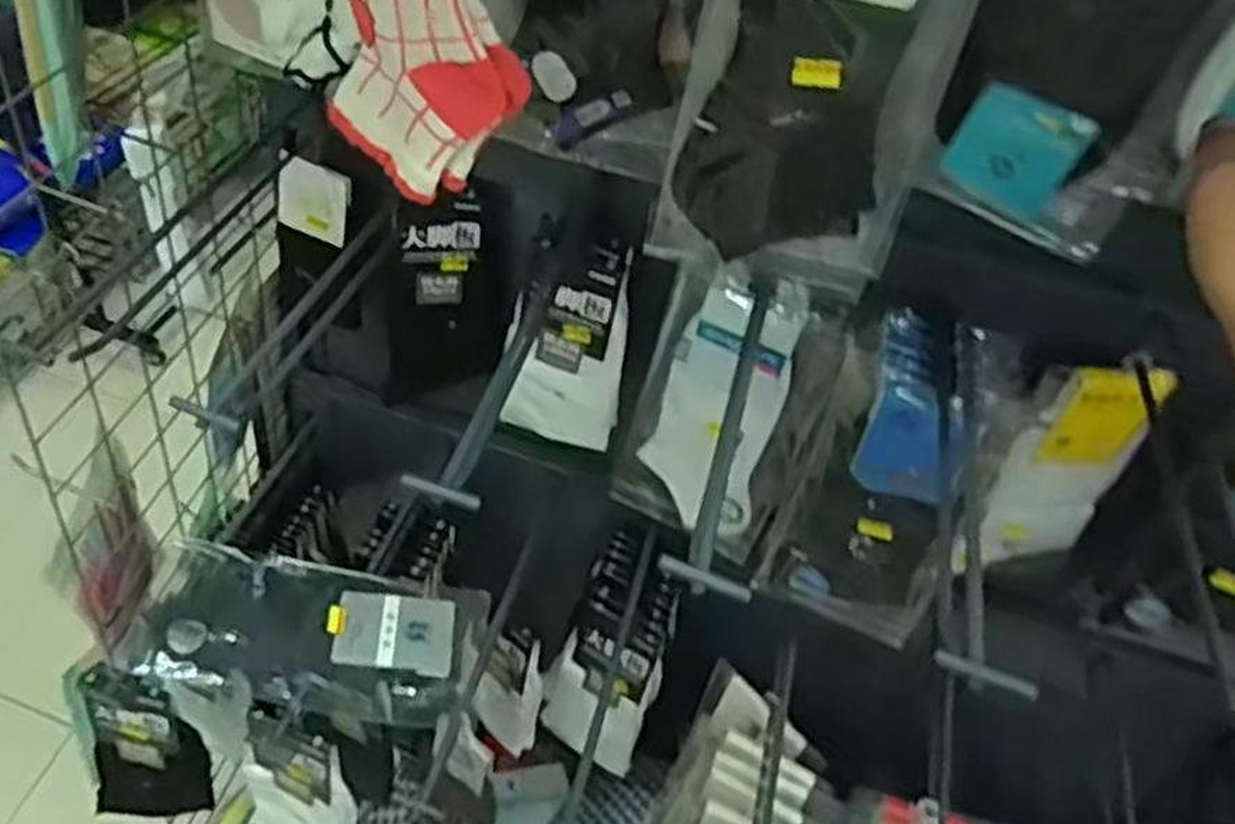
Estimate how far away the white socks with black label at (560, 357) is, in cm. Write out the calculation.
Opposite edges: (625, 245), (550, 441)
Actual span ≈ 16.4 cm
Span in the image = √((625 − 550)² + (441 − 245)²) = 210 px
Focal length ≈ 970 px
Distance = focal length × actual span ÷ span in the image = 970 × 16.4 ÷ 210 = 75.8 cm
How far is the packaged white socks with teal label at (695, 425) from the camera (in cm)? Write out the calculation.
Opposite edges: (804, 286), (681, 528)
Actual span ≈ 20.9 cm
Span in the image = √((804 − 681)² + (528 − 286)²) = 271 px
Distance = focal length × actual span ÷ span in the image = 970 × 20.9 ÷ 271 = 74.8 cm
